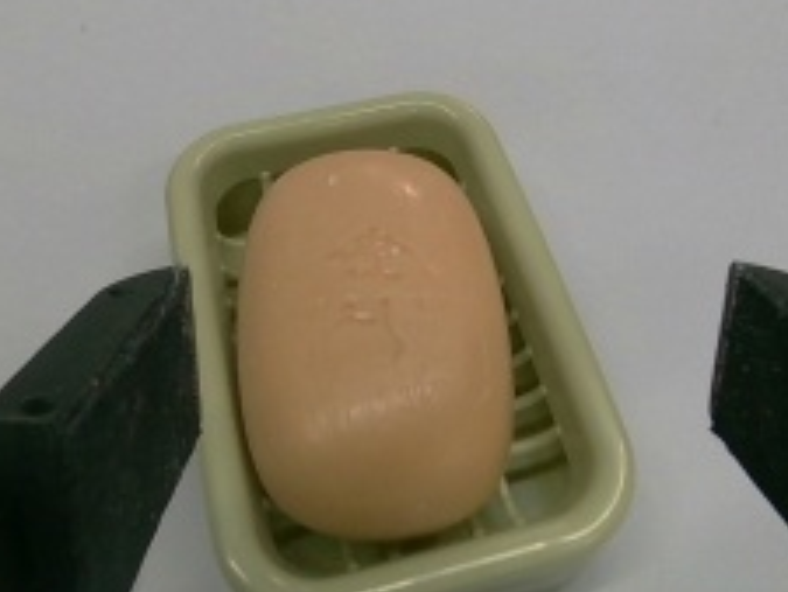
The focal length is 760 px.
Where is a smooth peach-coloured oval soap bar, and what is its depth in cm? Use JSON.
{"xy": [372, 331], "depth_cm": 15.0}
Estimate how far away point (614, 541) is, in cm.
17.4
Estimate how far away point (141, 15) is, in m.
0.261
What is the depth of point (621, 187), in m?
0.224
